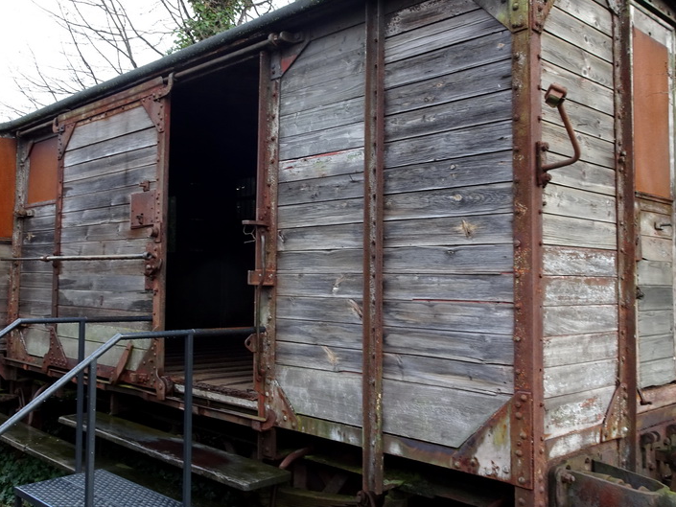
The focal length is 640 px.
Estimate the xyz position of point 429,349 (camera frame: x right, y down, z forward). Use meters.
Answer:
(0.41, 0.43, 2.94)

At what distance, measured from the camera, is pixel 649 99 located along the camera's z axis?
145 inches

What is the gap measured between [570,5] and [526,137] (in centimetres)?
78

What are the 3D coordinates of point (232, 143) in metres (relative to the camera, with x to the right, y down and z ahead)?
(-1.25, -1.30, 7.41)

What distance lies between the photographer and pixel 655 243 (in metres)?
3.63

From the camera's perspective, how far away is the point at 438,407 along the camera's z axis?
2888mm

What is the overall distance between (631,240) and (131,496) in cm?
289

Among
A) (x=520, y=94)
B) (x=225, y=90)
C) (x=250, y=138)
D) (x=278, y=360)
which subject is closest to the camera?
(x=520, y=94)

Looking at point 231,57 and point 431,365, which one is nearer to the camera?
point 431,365

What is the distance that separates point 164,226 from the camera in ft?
15.0

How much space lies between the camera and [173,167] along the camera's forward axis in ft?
24.7

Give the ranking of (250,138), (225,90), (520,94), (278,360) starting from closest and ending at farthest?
(520,94), (278,360), (225,90), (250,138)

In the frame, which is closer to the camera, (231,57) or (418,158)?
(418,158)

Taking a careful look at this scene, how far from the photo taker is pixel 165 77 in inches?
179

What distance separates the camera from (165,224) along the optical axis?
15.0ft

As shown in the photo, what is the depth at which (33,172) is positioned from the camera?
6.21 m

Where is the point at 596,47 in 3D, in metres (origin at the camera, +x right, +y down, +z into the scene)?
(1.24, -1.00, 3.13)

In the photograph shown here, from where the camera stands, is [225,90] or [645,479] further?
[225,90]

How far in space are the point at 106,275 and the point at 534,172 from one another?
361 cm

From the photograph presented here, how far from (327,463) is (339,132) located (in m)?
1.77

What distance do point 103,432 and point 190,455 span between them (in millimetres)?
1419

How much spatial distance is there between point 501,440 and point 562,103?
1385 mm

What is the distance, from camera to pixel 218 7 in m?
12.1
